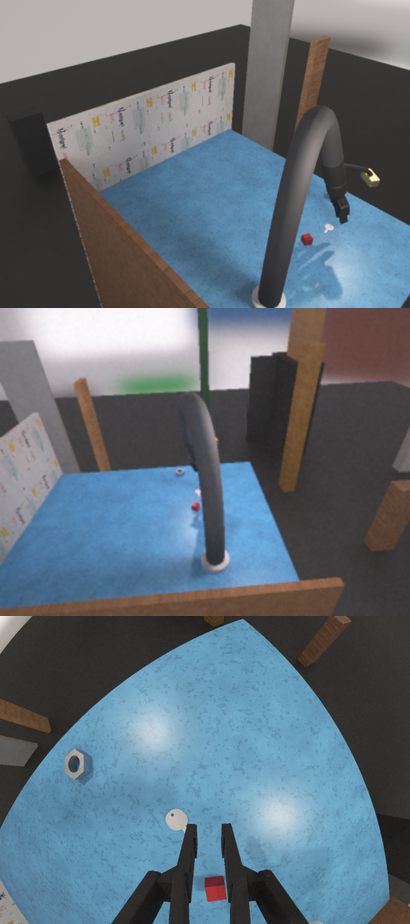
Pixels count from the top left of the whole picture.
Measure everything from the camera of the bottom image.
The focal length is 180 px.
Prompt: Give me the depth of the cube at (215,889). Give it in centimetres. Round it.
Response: 19 centimeters.

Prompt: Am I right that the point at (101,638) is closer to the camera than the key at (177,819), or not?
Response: No.

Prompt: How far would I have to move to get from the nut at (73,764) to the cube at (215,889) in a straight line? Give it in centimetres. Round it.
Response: 26 centimeters.

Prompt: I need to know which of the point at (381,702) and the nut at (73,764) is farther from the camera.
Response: The point at (381,702).

